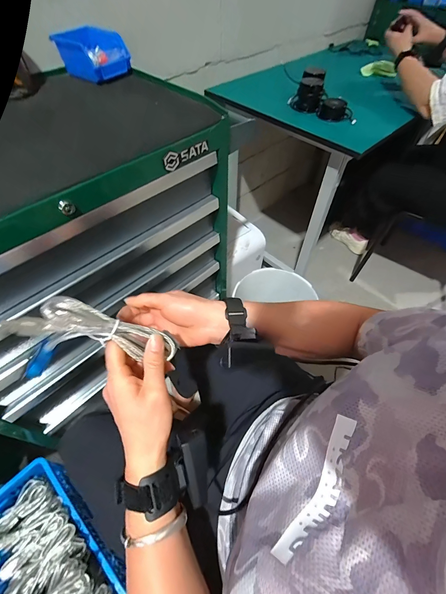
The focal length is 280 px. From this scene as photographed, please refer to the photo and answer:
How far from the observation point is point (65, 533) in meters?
0.64

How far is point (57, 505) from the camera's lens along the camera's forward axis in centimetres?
67.8

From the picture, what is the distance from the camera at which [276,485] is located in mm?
264

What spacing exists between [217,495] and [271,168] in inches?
59.06

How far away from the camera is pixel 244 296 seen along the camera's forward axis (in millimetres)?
1046

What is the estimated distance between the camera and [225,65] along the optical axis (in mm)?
1040

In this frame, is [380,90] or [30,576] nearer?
[30,576]

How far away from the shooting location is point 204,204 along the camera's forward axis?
621 millimetres

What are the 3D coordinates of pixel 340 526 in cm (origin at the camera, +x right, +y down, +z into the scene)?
(8.6, 16.8, 20.5)

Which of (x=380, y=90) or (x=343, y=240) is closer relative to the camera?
(x=380, y=90)

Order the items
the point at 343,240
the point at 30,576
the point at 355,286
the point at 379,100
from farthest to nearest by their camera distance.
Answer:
1. the point at 343,240
2. the point at 355,286
3. the point at 379,100
4. the point at 30,576

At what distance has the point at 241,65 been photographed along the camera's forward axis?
40.61 inches

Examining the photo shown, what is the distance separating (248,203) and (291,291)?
815 millimetres

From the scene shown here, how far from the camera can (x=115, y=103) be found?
592 millimetres

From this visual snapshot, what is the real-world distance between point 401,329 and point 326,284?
117.9 centimetres

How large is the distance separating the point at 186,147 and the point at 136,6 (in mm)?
614

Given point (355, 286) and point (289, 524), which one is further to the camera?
point (355, 286)

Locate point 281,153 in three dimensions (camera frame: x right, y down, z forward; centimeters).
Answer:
(30.6, -75.1, 141.2)

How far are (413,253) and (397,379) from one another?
146.9 centimetres

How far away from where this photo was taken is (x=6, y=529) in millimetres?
649

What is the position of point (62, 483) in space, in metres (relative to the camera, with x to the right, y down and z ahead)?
(-0.410, 0.477, 0.717)

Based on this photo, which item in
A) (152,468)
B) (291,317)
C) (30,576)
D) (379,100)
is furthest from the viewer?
(379,100)

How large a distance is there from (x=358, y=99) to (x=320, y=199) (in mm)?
334
